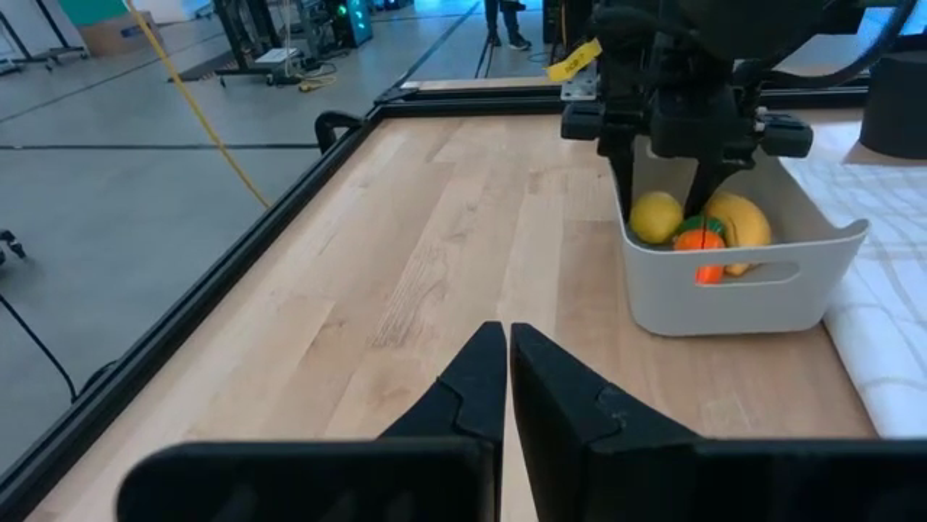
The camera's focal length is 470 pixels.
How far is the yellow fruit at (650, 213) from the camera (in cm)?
38.0
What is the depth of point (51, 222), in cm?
269.0
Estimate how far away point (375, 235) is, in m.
0.50
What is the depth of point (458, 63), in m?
4.28
